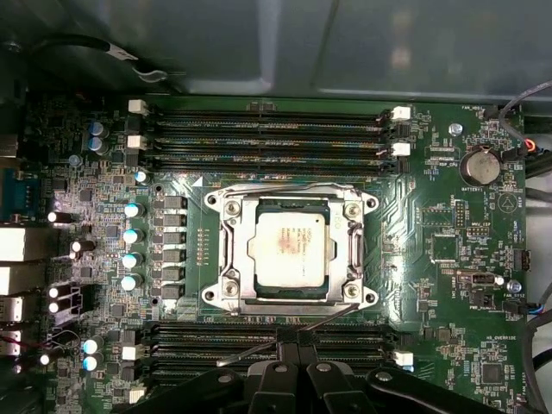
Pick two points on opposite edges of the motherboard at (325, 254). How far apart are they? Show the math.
True size ≈ 28.1 cm
Edges: (49, 254), (528, 254)
Size in the image = 528 − 49 = 479 px
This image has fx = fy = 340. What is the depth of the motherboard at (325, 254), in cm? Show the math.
Depth = focal length × true size ÷ size in the image = 340 × 28.1 ÷ 479 = 19.9 cm
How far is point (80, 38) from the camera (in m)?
0.147
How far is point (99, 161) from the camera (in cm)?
20.1
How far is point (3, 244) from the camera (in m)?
0.169
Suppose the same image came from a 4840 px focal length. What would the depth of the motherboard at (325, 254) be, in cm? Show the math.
Depth = focal length × true size ÷ size in the image = 4840 × 28.1 ÷ 479 = 283.9 cm
